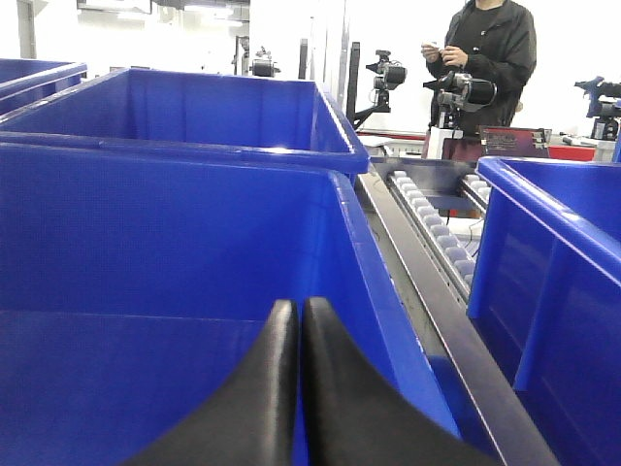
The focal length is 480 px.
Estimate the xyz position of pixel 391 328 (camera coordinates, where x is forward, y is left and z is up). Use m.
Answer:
(0.221, -0.042, -0.053)

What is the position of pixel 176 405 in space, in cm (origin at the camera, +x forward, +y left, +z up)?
(36.4, 9.4, -14.6)

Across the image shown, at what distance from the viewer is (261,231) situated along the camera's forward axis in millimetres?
431

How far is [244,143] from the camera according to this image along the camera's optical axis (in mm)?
880

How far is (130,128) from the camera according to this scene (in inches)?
33.01

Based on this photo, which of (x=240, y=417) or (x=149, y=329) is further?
(x=149, y=329)

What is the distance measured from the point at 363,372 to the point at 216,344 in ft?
1.215

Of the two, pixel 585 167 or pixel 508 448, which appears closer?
pixel 508 448

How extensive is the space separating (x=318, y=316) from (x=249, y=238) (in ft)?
1.091

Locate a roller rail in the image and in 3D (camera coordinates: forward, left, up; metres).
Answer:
[437, 234], at (0.737, -0.212, -0.034)

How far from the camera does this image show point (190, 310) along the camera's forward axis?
1.503 ft

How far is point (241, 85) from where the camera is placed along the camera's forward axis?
33.32 inches

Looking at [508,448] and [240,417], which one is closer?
[240,417]

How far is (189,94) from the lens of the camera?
0.849 metres

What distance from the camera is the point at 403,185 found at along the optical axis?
0.919 m

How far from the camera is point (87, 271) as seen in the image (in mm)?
441

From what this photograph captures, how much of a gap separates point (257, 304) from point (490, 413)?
217mm

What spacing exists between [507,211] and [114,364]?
1.207 ft
